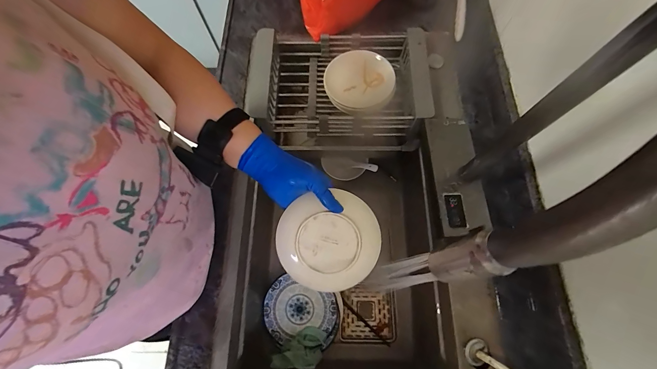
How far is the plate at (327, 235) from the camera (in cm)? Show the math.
Endpoints: (275, 240), (381, 240)
True size ≈ 15.1 cm
Apparent size = 381 − 275 = 106 px
Focal length ≈ 280 px
Distance = focal length × true size ÷ apparent size = 280 × 15.1 ÷ 106 = 39.9 cm
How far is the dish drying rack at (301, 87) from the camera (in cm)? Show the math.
Endpoints: (244, 94), (432, 94)
True size ≈ 41.7 cm
Apparent size = 432 − 244 = 188 px
Distance = focal length × true size ÷ apparent size = 280 × 41.7 ÷ 188 = 62.1 cm
